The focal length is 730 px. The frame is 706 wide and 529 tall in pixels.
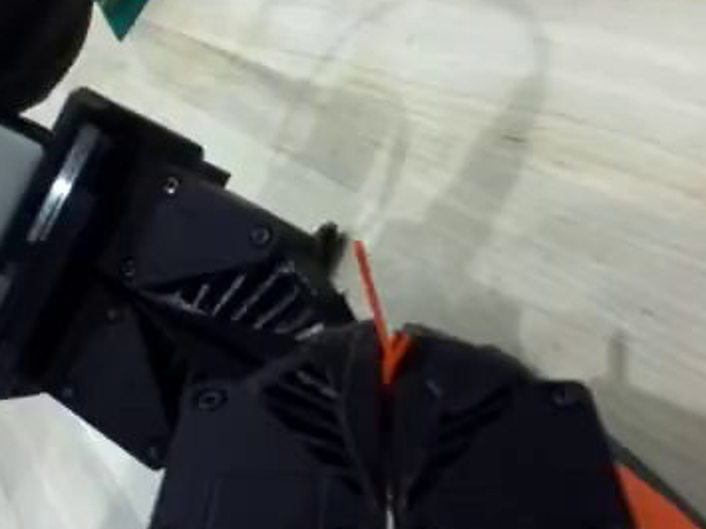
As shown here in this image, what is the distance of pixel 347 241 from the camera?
0.383m

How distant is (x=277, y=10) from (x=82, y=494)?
1.133ft

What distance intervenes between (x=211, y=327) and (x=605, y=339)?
14.6 centimetres

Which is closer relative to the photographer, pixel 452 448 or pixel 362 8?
pixel 452 448

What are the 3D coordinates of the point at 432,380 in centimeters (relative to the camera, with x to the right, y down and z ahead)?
(1.7, 2.5, 15.6)

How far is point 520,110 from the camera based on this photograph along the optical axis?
332mm

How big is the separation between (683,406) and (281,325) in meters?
0.140

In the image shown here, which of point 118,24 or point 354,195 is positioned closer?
point 354,195

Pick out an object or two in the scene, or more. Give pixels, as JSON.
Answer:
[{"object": "thin strip", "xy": [378, 317]}]

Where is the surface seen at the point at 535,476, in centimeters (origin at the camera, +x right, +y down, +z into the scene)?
(3.2, 3.7, 12.5)

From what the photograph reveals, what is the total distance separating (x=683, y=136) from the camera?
0.903 feet

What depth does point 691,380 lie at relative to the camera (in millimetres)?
245

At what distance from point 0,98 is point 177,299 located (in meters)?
0.117

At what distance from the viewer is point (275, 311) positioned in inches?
8.94

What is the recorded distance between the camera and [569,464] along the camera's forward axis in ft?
0.417

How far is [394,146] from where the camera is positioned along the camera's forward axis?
0.380 metres

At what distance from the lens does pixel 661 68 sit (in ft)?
0.952

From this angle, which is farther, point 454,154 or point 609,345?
point 454,154
